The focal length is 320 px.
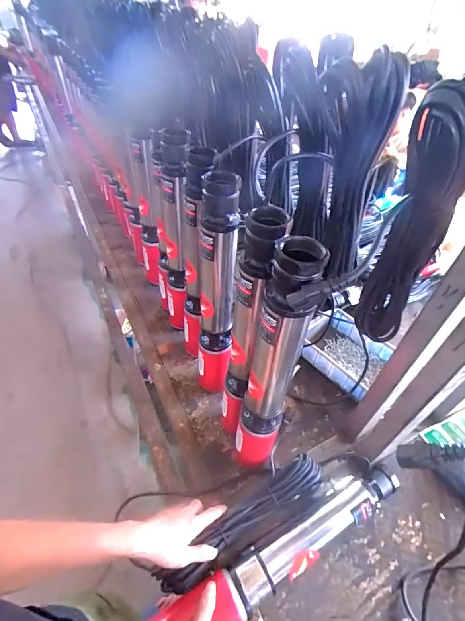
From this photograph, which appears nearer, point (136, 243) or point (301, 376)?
point (301, 376)

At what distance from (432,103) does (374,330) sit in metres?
0.32

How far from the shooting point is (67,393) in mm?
1852

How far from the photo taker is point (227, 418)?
2.458 ft

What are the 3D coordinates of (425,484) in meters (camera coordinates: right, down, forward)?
(0.411, 0.369, 0.675)

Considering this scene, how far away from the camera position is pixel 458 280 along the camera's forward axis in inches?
16.01

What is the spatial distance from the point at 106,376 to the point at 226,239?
1596 millimetres

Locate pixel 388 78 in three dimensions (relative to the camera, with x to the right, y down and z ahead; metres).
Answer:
(0.172, -0.255, 0.349)

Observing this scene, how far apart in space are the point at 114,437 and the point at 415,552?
1386 millimetres

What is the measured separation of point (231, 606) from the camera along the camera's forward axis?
48.0 cm

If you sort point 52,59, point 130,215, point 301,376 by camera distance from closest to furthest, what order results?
point 301,376 → point 130,215 → point 52,59

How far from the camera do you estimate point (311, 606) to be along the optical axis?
21.11 inches

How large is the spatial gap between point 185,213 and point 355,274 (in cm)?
37.4

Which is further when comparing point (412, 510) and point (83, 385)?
point (83, 385)

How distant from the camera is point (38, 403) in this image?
1845 mm

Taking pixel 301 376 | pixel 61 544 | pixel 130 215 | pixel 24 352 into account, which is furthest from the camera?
pixel 24 352

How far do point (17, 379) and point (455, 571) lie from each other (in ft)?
7.43

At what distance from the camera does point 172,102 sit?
0.95m

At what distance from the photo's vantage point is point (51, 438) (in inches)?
65.77

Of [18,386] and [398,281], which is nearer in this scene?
[398,281]

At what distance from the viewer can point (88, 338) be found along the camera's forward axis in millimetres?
2109

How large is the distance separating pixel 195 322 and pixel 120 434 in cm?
104.4

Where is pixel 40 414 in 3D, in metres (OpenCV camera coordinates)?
(-1.084, 0.586, 1.791)
